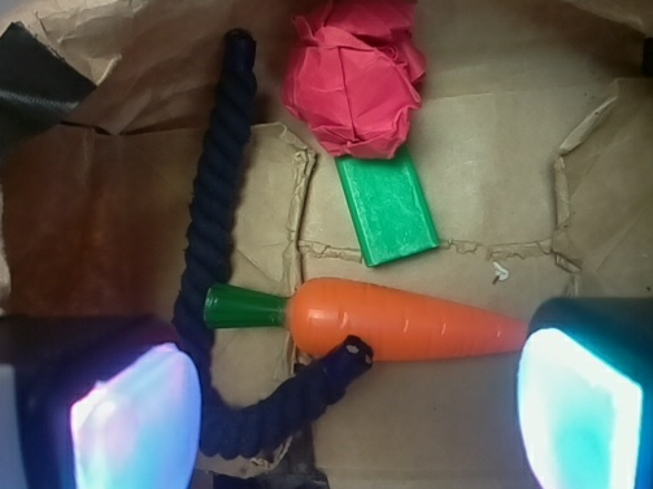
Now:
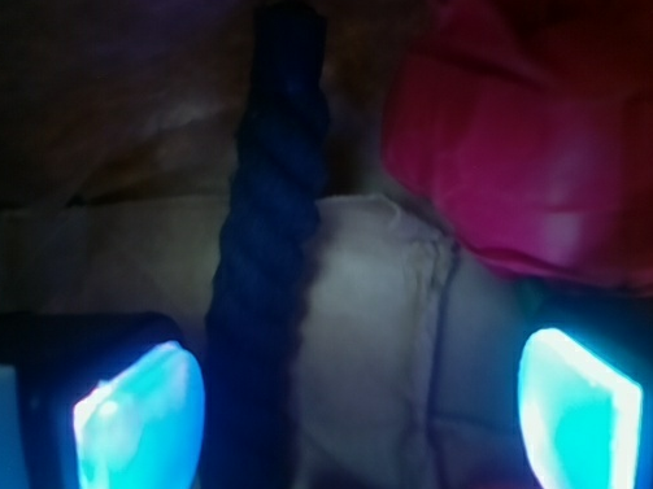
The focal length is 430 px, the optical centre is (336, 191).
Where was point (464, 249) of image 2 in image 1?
[319, 156]
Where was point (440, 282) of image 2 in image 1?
[307, 173]
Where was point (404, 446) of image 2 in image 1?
[286, 254]
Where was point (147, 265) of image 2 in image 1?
[157, 168]
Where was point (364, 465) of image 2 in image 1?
[267, 265]
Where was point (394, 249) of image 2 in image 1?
[285, 157]
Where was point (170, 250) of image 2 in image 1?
[170, 160]
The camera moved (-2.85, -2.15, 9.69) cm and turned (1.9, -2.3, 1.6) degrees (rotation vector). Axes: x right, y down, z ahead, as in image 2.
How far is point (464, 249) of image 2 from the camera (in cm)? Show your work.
In image 1: (319, 156)
Lens distortion: small
Without the rotation = (319, 156) rotated by (-1.9, 2.3, -1.6) degrees = (336, 171)
Disparity in x = 336 − 464 = -128 px
Pixels from centre = 336 − 336 = 0 px
Depth = (focal length × move right − pixels from centre × move ahead) / disparity = (430 × (-2.85) − 0 × 9.69) / (-128) = (-1225.5 − 0) / (-128) = -1225.5 / (-128) = 9.6 cm
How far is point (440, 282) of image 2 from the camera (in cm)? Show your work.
In image 1: (307, 173)
Lens distortion: small
Without the rotation = (307, 173) rotated by (-1.9, 2.3, -1.6) degrees = (324, 188)
Disparity in x = 324 − 440 = -116 px
Pixels from centre = 324 − 336 = -12 px
Depth = (focal length × move right − pixels from centre × move ahead) / disparity = (430 × (-2.85) − (-12) × 9.69) / (-116) = (-1225.5 − (-116.28)) / (-116) = -1109.22 / (-116) = 9.6 cm
